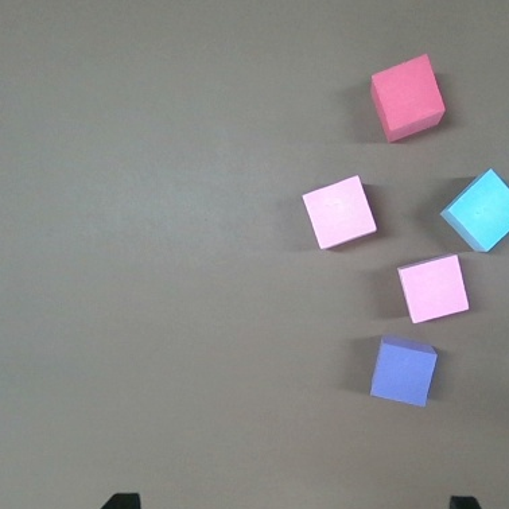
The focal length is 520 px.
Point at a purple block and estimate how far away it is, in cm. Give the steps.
Position in the image: (404, 370)
Opposite edges: (397, 400), (411, 341)
Size in pixels = √((411 − 397)² + (400 − 341)²) = 61 px
Actual size ≈ 6.7 cm
Depth = focal length × actual size / size in pixels = 520 × 6.7 / 61 = 57.1 cm
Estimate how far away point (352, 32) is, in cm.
58.1
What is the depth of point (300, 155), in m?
0.605
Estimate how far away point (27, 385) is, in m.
0.675
